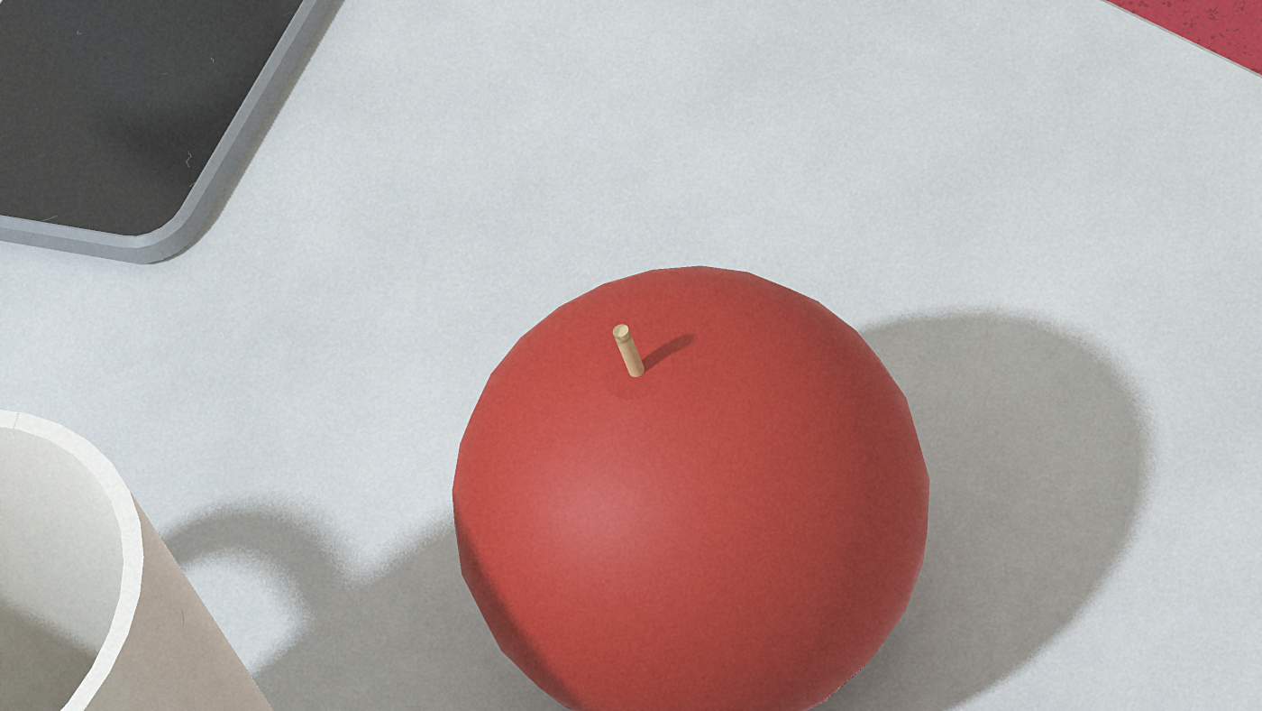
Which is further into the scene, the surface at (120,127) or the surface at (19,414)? The surface at (120,127).
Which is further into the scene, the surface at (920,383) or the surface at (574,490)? The surface at (920,383).
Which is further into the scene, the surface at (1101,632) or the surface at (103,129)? The surface at (103,129).
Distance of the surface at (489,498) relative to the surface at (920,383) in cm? About 10.5 cm.
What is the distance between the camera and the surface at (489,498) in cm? Its depth is about 47.1 cm.
